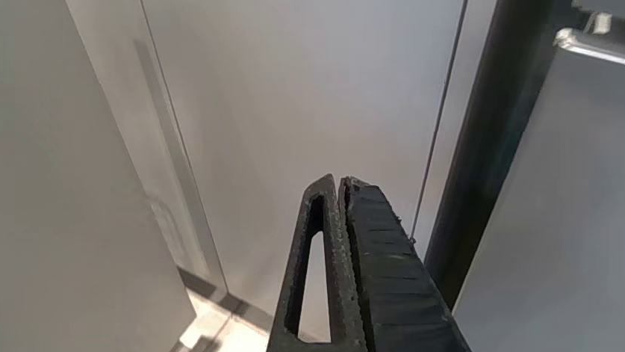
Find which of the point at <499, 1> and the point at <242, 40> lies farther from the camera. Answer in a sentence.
I think the point at <242, 40>.
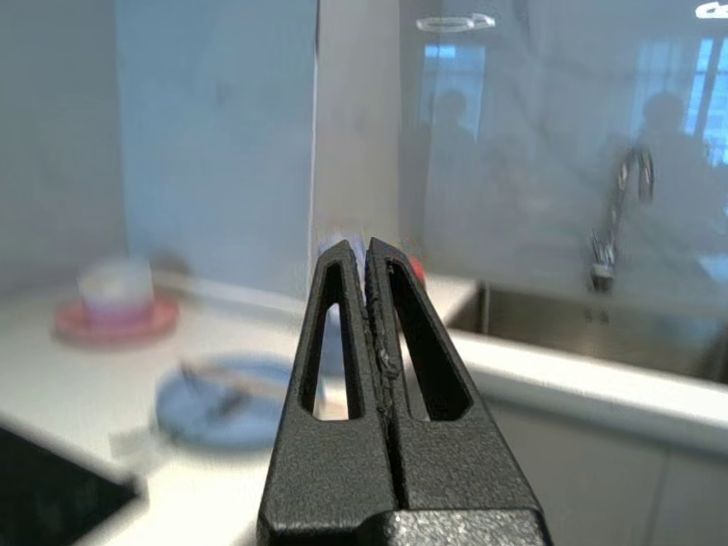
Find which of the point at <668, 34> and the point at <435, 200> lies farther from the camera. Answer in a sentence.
I think the point at <435, 200>.
